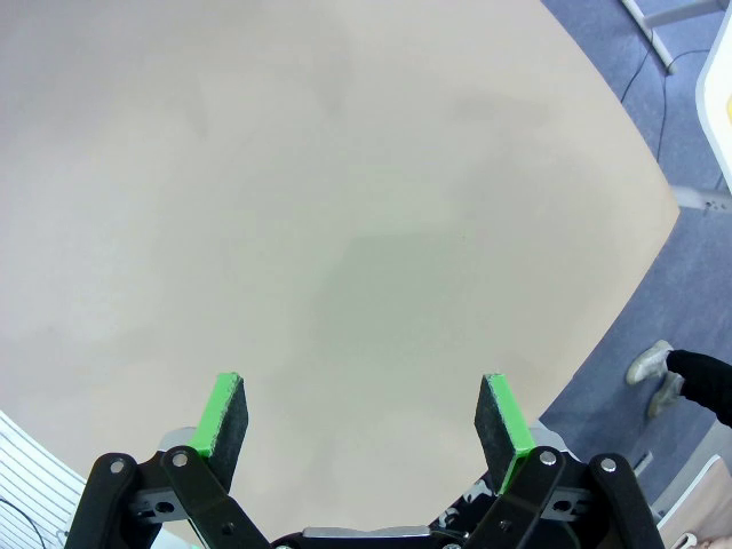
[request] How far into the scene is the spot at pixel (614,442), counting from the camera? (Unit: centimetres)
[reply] 160.5 cm.
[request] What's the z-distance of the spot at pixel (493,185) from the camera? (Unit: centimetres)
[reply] 30.7 cm.
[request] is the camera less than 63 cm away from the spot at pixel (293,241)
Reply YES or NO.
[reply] YES.
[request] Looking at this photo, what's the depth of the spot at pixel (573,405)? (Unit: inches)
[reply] 57.6 in.
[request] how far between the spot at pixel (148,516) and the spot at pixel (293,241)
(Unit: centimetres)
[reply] 22.4 cm.
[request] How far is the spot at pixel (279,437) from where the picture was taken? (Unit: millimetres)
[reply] 320 mm.
